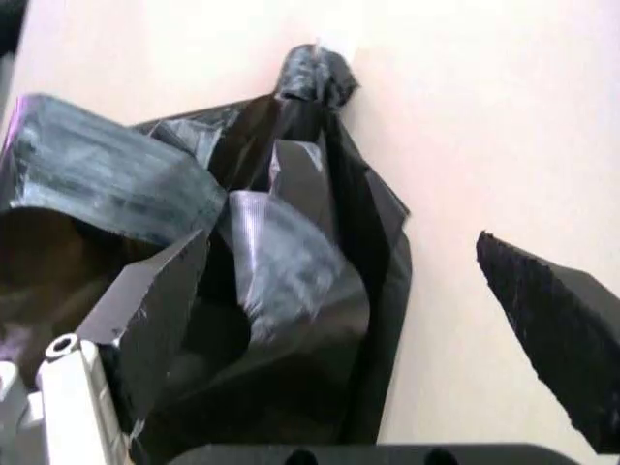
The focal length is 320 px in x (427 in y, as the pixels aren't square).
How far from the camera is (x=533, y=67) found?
0.286 m

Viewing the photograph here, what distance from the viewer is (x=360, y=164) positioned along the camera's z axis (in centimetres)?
29.4

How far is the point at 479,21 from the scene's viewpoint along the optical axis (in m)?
0.305

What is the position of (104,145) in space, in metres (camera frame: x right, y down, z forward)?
(-0.120, -0.039, 0.187)

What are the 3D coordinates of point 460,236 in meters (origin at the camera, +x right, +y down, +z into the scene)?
(0.147, 0.002, 0.298)

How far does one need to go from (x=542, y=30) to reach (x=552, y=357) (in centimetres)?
29.8

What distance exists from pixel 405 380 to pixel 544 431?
116 millimetres

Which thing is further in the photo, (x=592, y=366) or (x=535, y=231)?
(x=535, y=231)

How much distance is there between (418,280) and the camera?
0.309 m

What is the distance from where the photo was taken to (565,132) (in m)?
0.274

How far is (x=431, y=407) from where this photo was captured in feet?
0.971

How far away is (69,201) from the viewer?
17.7cm

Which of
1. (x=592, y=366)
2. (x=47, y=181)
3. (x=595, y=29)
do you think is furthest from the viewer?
(x=595, y=29)

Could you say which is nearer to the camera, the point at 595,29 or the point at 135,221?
the point at 135,221

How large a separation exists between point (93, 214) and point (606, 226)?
38.2cm

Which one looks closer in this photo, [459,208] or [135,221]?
[135,221]

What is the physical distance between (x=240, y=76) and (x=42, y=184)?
0.270m

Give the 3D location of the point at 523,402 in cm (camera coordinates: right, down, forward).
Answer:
(19.0, 11.0, 27.1)

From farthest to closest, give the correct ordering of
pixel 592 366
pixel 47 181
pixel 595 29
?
pixel 595 29 > pixel 47 181 > pixel 592 366

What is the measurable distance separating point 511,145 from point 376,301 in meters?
0.166

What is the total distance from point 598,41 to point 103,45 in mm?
627

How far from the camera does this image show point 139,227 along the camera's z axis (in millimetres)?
195

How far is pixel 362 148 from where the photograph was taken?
0.337 meters
